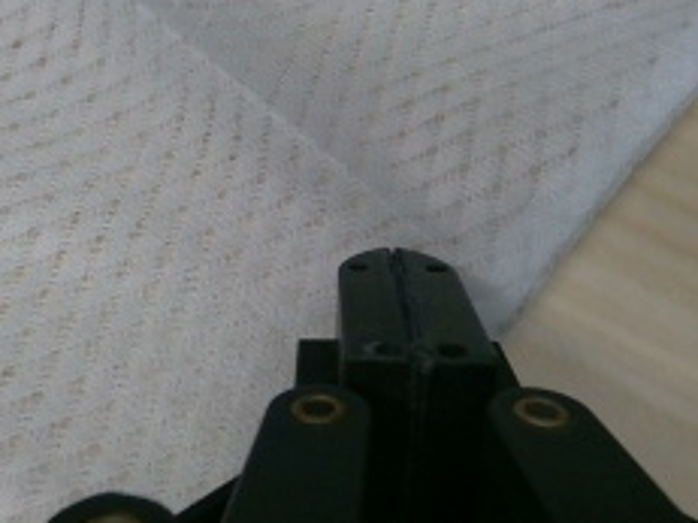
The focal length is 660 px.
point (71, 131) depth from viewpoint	14.2 centimetres.
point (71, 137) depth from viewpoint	14.2 centimetres.
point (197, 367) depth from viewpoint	12.5 centimetres.
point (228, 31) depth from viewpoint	15.8 centimetres.
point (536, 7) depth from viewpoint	15.7 centimetres.
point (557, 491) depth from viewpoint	5.9 centimetres.
